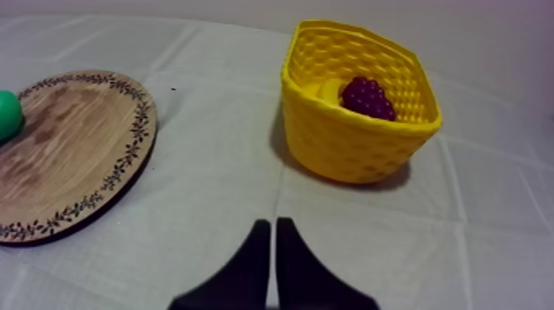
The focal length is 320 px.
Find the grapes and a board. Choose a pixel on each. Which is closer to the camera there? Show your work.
Grapes: pixel (368, 97), depth ≈ 41.2 cm
Board: pixel (73, 148), depth ≈ 32.9 cm
Depths: 32.9 < 41.2
Closer: board
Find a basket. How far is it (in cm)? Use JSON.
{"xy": [354, 144], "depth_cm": 30.5}
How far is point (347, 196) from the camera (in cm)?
35.2
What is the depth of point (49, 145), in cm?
32.6
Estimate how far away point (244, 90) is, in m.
0.460
